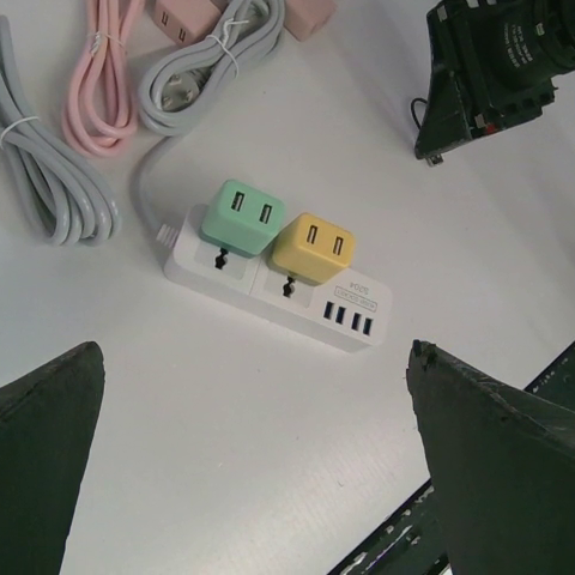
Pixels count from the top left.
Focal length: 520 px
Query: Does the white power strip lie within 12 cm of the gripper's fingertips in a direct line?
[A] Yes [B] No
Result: B
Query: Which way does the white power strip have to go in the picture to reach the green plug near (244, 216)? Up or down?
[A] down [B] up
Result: B
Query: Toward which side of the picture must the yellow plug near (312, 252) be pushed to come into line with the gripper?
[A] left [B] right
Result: A
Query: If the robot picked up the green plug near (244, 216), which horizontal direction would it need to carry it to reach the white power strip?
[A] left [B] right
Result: B
